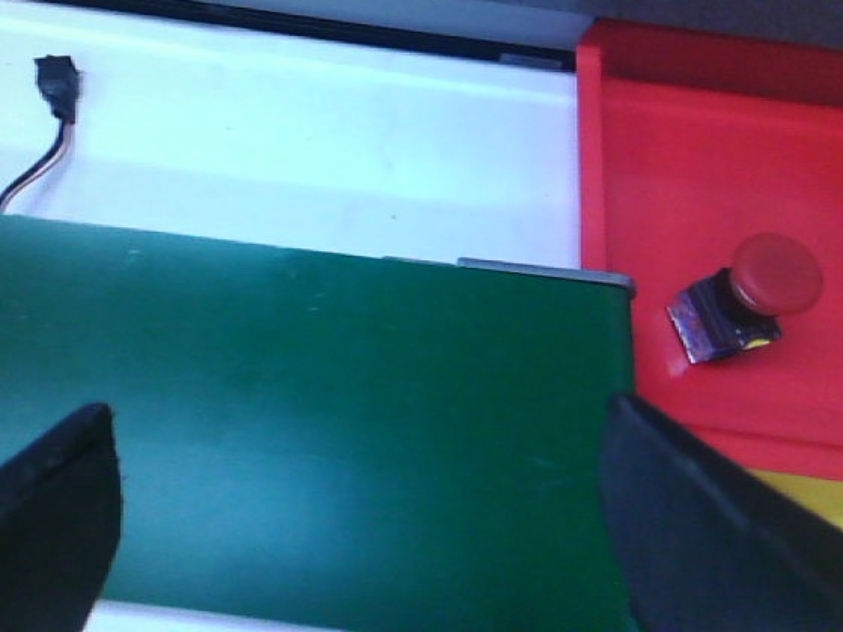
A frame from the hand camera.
Figure out the distance from the fingertips to the red tray located at (x=711, y=134). In cm, please.

roughly 40.2 cm

In the photo, does the red button located at (x=777, y=277) appear to the left of the hand? Write 1 for yes and 0 for no.

0

would 40 cm of forward travel leave the gripper short of the red button located at (x=777, y=277)
Write 1 for yes and 0 for no.

0

